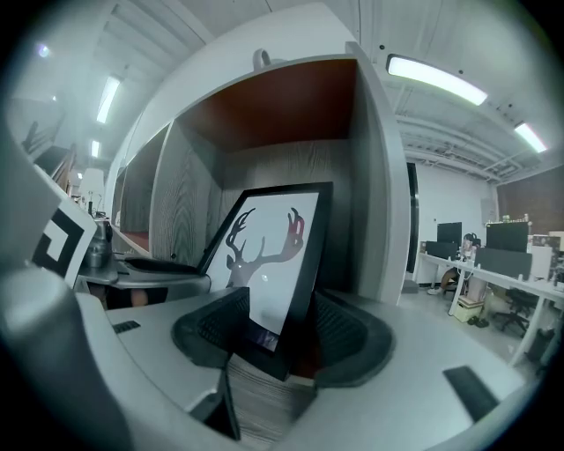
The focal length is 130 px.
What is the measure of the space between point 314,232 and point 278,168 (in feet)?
0.507

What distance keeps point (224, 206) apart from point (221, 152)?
0.383 ft

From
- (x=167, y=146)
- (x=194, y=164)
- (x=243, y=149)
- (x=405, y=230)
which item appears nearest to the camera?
(x=405, y=230)

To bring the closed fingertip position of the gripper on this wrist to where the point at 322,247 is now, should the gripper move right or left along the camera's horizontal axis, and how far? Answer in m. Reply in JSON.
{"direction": "right", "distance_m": 0.041}

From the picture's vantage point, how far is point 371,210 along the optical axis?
0.095 metres

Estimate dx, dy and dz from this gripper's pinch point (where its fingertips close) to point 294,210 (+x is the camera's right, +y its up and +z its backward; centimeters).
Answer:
(2.0, 6.6, -2.6)

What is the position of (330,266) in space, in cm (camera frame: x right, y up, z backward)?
(7.3, -6.5, -19.0)

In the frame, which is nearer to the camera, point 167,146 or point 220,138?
point 167,146

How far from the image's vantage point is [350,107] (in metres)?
0.121

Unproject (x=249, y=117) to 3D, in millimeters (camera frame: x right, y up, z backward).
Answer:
(-45, 152, -157)

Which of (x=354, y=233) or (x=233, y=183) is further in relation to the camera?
(x=233, y=183)

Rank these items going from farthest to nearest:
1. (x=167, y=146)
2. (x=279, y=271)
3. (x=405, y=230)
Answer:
(x=167, y=146) > (x=279, y=271) > (x=405, y=230)

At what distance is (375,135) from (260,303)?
15.8 cm

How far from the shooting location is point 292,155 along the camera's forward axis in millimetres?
217

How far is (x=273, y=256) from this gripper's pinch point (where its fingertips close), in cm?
2.6

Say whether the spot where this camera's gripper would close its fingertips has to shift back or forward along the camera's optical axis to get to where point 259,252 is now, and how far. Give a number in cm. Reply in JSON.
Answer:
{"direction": "forward", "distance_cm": 2.4}

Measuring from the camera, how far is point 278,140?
0.213 m

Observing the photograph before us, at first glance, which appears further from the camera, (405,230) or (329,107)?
(329,107)

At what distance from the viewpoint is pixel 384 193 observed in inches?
2.68

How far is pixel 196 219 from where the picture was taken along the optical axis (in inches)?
8.25

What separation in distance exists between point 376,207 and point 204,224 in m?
0.258

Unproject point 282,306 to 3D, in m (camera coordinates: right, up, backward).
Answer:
(0.001, -0.066, -0.095)

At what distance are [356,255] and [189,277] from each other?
0.181 meters

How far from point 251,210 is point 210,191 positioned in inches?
5.49

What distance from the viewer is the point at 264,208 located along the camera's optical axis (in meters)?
0.147

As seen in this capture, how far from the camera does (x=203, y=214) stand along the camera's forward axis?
22.5 cm

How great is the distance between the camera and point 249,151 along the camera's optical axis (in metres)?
0.245
